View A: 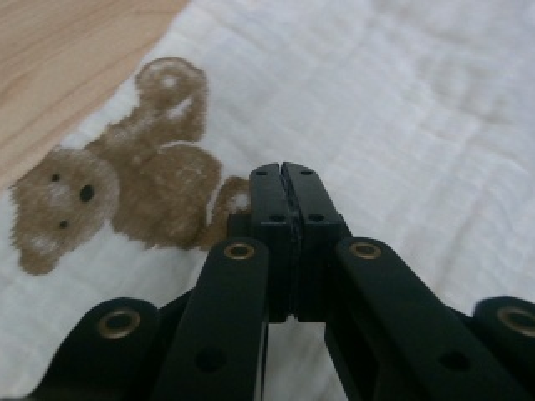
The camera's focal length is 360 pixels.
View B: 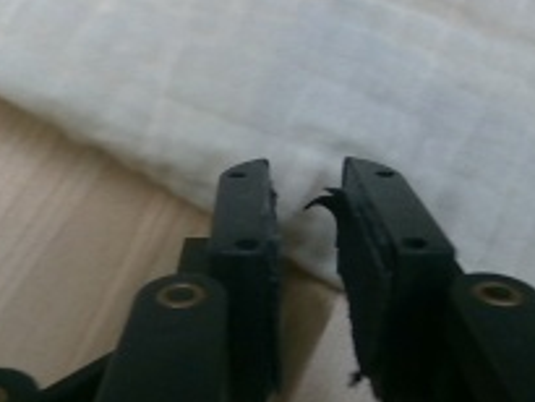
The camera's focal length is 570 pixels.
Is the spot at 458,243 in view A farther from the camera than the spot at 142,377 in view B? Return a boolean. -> True
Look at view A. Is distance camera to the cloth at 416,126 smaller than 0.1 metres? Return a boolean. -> False
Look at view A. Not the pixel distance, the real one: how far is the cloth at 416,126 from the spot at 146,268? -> Approx. 0.11 metres.
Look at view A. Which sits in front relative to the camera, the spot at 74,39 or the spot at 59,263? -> The spot at 59,263.
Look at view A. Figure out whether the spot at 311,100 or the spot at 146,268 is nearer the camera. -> The spot at 146,268.
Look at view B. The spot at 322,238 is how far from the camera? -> Approx. 0.10 metres.
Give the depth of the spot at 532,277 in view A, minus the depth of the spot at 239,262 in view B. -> 0.05 metres.
